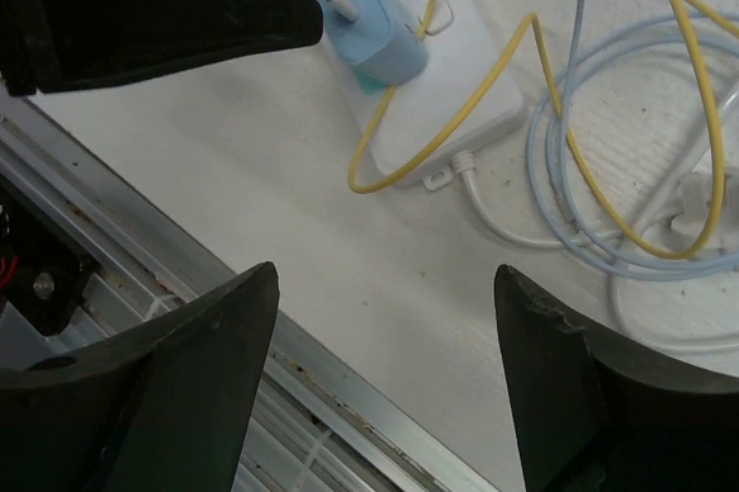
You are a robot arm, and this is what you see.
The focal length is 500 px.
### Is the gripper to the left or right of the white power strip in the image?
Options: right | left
left

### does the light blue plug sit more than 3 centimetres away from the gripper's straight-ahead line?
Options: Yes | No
No

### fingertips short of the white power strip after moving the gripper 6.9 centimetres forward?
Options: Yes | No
Yes

